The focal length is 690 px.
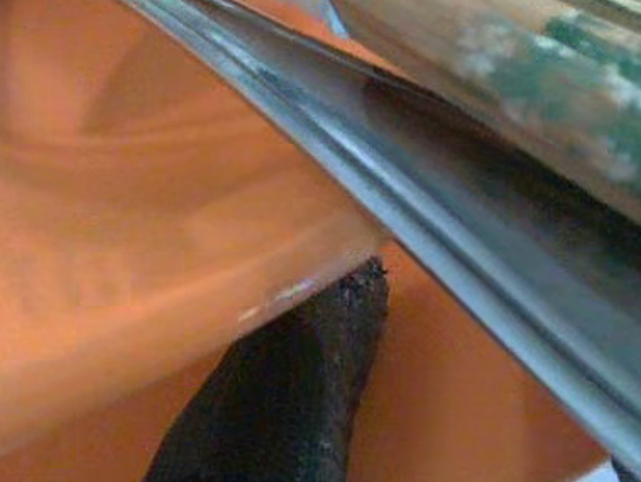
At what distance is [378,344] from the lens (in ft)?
0.29

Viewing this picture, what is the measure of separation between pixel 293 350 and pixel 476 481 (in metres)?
0.03

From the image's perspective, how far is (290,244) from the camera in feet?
0.20

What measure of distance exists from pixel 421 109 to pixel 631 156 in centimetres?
1.7

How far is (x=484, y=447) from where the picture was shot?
8.4 cm

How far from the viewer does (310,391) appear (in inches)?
2.63

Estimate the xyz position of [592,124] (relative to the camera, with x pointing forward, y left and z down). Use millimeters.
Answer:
(52, -22, -9)

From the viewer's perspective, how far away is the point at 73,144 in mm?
113

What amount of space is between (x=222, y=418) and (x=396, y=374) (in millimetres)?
32

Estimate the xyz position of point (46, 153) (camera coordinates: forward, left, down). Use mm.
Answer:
(110, 42, -13)

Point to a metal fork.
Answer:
(367, 141)

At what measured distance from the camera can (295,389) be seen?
0.07 meters

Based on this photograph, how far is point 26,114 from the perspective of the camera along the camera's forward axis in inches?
4.65

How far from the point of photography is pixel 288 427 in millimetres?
64
